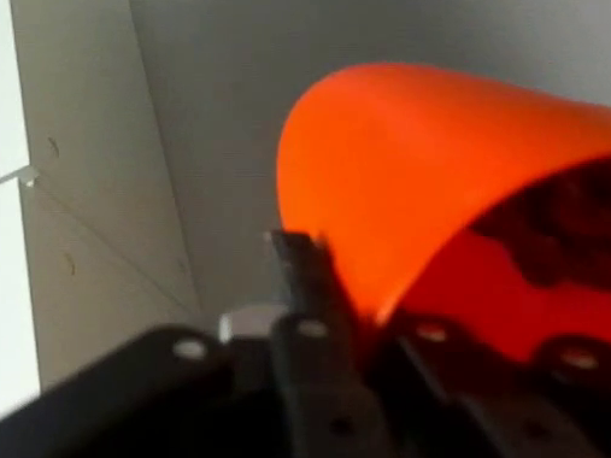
farther from lens, the spot at pixel [363, 324] or the spot at pixel [229, 5]: the spot at pixel [229, 5]
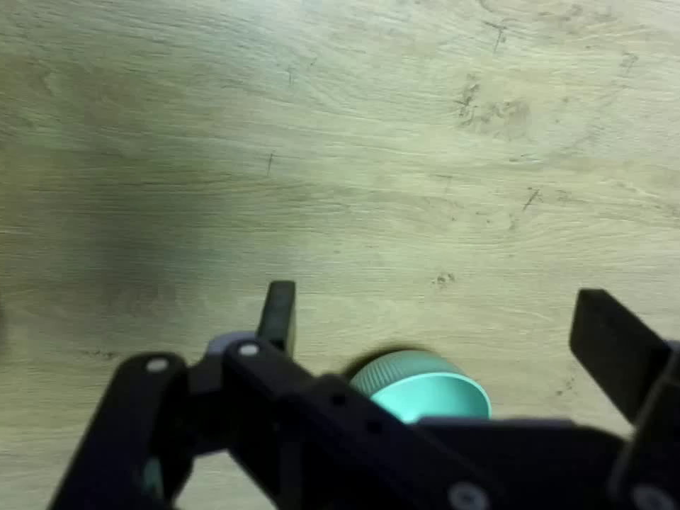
farther from lens, the spot at pixel [138, 352] or the spot at pixel [114, 389]: the spot at pixel [138, 352]
